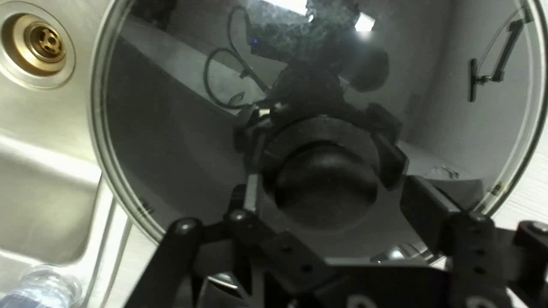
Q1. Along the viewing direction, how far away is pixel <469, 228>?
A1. 4.4 inches

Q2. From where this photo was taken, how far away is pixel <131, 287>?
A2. 15.4 inches

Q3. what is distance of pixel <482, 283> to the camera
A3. 3.1 inches

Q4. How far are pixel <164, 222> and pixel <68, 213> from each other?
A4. 10.8 inches

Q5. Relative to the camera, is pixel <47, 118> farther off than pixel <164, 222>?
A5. yes

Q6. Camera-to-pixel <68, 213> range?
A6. 15.2 inches

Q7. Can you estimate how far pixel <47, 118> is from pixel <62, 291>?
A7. 8.1 inches

